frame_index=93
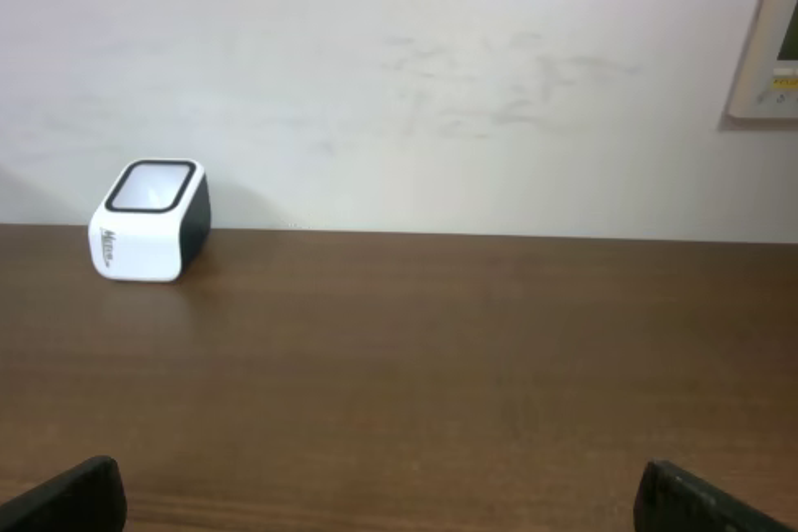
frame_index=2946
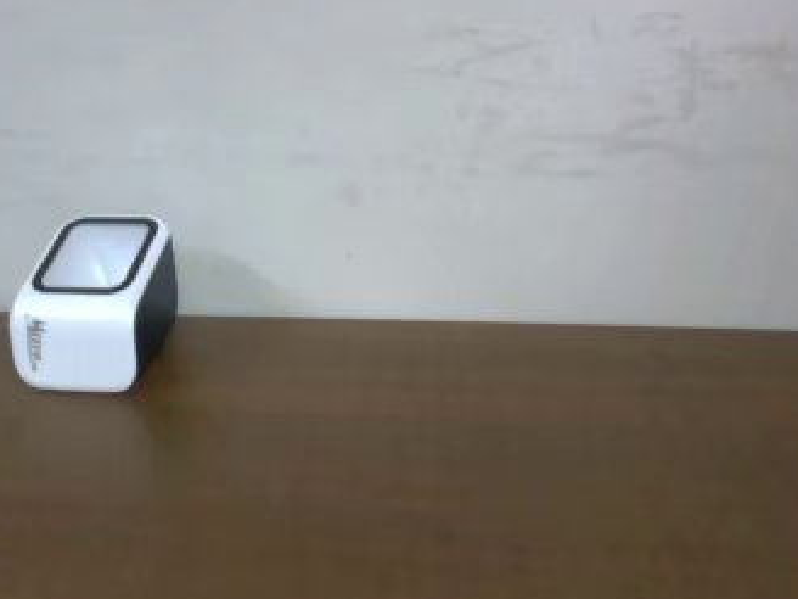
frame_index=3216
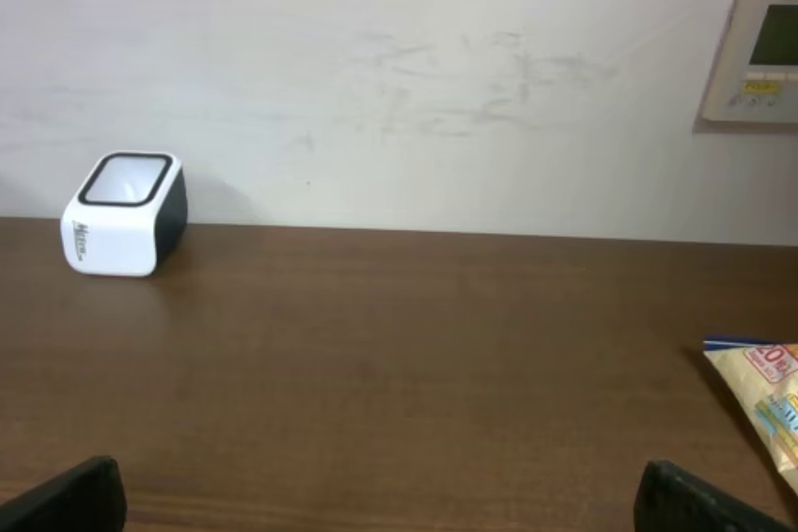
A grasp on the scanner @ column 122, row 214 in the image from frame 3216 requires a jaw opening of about 11.9 cm.
